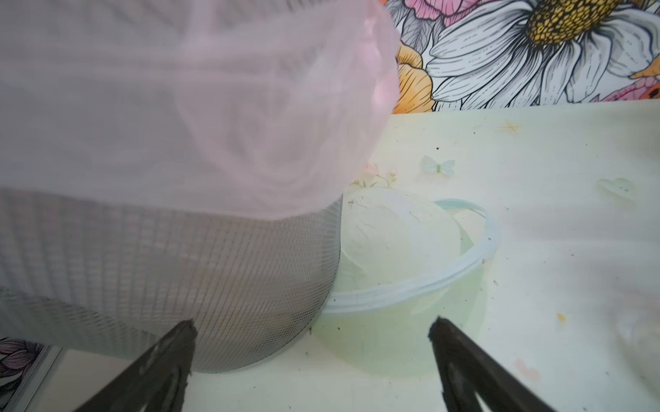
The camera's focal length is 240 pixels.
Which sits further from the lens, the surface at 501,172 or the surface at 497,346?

surface at 501,172

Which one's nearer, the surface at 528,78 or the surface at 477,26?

surface at 477,26

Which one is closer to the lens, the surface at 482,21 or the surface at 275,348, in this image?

surface at 275,348

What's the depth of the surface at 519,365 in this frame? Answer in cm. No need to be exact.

20

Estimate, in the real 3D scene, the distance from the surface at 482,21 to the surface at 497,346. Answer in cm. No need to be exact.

37

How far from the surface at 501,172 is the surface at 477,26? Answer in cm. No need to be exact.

19

